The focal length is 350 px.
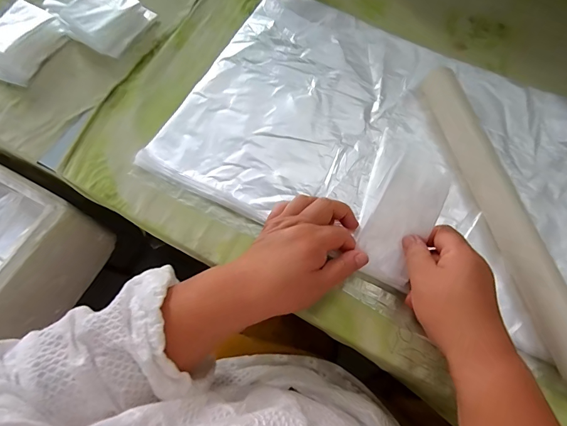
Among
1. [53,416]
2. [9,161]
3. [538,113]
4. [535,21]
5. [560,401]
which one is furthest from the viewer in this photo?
[9,161]

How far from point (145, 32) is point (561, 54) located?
583mm

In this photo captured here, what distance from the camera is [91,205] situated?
61.9cm

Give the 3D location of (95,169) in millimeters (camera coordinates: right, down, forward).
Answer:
(-231, -53, 450)

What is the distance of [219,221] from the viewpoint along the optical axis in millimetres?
412

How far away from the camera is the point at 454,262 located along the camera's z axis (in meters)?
0.293

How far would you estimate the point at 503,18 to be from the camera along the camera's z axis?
0.481m

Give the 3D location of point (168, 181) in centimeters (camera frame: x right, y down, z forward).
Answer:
(-13.8, -3.8, 43.4)

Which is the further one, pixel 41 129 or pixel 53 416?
pixel 41 129

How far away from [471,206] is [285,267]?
231mm

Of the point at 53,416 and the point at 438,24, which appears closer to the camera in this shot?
the point at 53,416

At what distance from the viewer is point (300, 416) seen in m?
0.282

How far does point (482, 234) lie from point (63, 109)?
54.4 centimetres

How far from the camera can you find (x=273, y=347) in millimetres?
501

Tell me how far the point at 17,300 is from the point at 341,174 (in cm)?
46.7

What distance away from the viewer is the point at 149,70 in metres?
0.496

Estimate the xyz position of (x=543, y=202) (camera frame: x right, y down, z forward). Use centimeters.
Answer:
(29.8, -1.3, 38.2)

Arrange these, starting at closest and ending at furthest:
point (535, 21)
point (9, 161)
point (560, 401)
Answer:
point (560, 401)
point (535, 21)
point (9, 161)

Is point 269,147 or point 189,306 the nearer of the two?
point 189,306

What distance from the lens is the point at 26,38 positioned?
0.486m

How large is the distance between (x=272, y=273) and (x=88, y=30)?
42.6 cm

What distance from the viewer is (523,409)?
232 millimetres

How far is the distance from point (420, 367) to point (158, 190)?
351 mm
